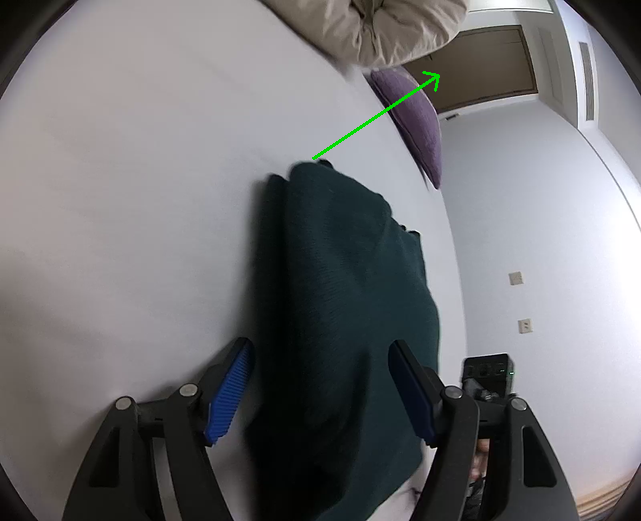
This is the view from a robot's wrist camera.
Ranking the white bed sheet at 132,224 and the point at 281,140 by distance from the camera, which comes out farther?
The point at 281,140
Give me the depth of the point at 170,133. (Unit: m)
0.086m
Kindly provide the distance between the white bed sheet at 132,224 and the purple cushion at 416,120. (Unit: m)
0.755m
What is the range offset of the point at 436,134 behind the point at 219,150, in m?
0.515m
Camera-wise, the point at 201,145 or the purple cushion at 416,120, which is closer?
The point at 201,145
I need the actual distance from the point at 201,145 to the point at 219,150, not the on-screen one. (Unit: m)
0.011m
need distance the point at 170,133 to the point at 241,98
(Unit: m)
0.070m
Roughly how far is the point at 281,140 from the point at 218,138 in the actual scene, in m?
0.057m
